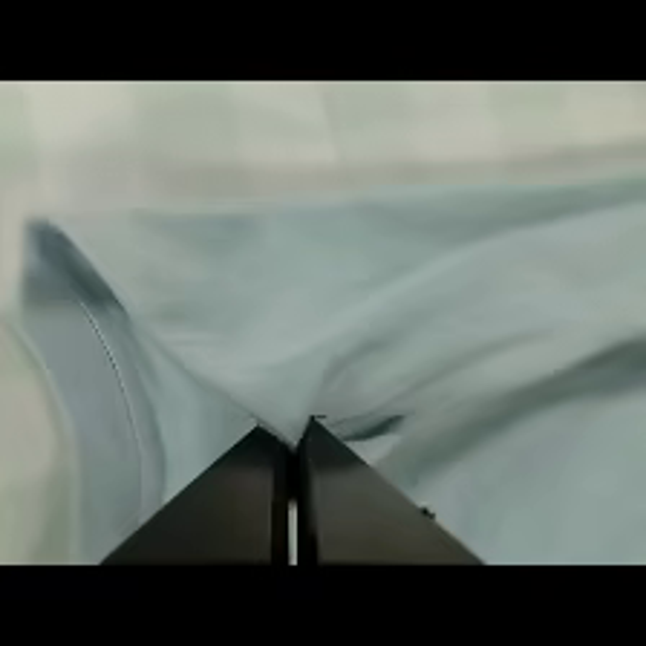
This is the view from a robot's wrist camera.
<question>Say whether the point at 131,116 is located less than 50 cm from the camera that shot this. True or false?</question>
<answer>true</answer>
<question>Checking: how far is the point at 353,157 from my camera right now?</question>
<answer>I'd estimate 27.8 cm.</answer>
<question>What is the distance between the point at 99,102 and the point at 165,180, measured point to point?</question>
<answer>That's roughly 3.8 cm.</answer>
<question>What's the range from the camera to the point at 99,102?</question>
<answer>Its depth is about 25.6 cm.</answer>
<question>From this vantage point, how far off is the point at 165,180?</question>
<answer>Depth: 25.7 cm.</answer>
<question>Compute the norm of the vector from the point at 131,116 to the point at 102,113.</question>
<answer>Around 1.0 cm, point to point.</answer>
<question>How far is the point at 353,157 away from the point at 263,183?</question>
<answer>My estimate is 3.9 cm.</answer>
